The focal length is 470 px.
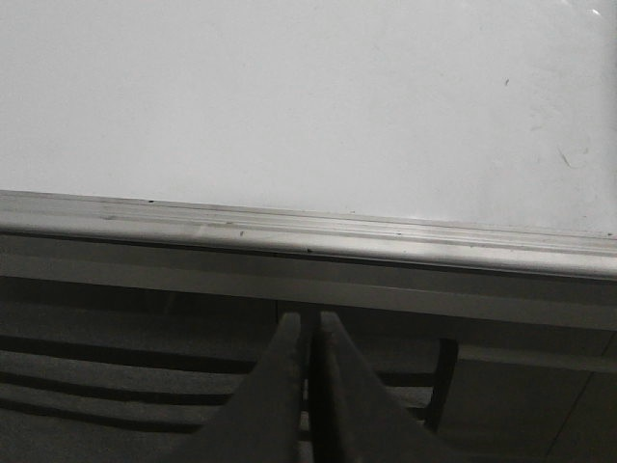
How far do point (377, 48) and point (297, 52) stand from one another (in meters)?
0.040

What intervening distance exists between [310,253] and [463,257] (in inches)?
2.83

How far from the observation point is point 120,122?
0.246m

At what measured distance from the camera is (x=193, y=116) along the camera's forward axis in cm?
24.2

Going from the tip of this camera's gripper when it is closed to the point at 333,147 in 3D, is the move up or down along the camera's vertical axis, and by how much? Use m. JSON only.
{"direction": "up", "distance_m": 0.065}

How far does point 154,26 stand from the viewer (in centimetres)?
24.6

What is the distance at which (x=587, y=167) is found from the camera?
0.733ft

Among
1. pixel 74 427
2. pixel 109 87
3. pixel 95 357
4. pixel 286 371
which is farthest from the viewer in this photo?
pixel 74 427

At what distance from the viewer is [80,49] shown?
250 mm

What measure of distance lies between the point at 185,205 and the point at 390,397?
0.184 meters

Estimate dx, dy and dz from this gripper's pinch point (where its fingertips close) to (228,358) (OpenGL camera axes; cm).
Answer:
(-5.4, -6.7, -21.1)

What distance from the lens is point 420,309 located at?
0.251 m

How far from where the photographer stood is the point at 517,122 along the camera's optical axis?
227 millimetres

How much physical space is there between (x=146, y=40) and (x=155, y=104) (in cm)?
3.4

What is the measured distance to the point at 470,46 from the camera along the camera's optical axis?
0.229 meters

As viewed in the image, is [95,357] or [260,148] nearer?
[260,148]

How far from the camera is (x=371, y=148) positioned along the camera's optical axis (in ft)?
0.765

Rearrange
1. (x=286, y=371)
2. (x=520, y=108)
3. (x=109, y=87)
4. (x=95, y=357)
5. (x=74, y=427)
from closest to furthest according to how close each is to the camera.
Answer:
(x=286, y=371) → (x=520, y=108) → (x=109, y=87) → (x=95, y=357) → (x=74, y=427)

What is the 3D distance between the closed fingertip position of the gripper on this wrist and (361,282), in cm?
12.4

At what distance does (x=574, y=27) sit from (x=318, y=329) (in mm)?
206

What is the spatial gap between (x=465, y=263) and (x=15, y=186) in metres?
0.230

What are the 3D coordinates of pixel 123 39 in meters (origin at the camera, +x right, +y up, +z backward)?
(-0.096, 0.089, -0.248)

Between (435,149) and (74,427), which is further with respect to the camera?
(74,427)

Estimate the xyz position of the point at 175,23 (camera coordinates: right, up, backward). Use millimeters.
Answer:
(-68, 96, -245)

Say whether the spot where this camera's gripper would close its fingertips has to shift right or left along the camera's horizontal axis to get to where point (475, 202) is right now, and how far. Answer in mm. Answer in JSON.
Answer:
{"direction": "right", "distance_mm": 80}

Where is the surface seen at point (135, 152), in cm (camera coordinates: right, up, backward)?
(-8.9, 3.0, -24.5)

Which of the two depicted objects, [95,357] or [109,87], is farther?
[95,357]
